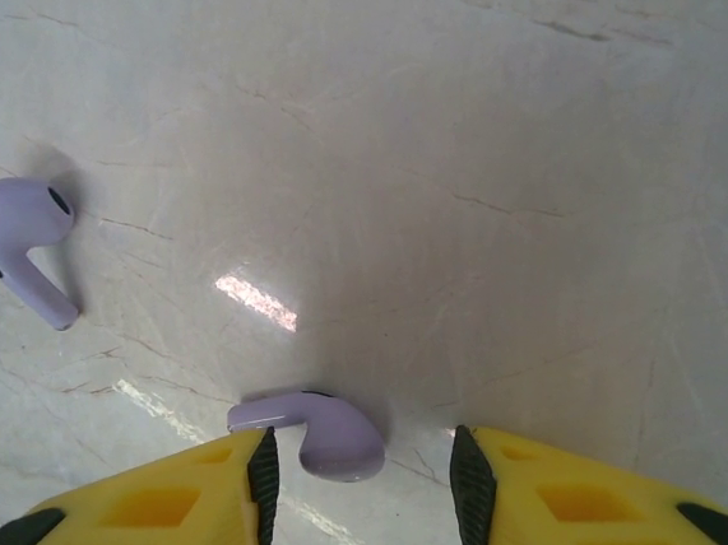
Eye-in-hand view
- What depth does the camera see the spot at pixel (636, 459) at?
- 8.5 cm.
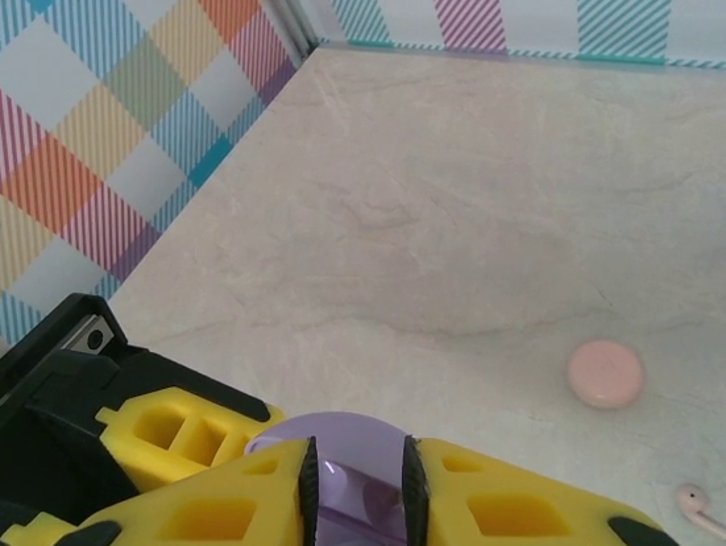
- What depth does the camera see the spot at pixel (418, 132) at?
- 59.9 cm.
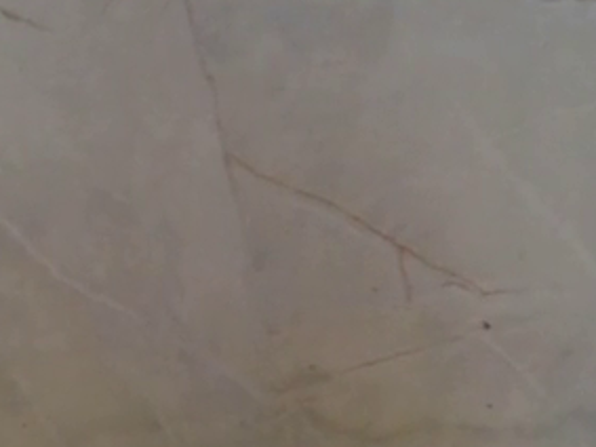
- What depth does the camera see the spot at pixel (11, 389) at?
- 7.7 cm.
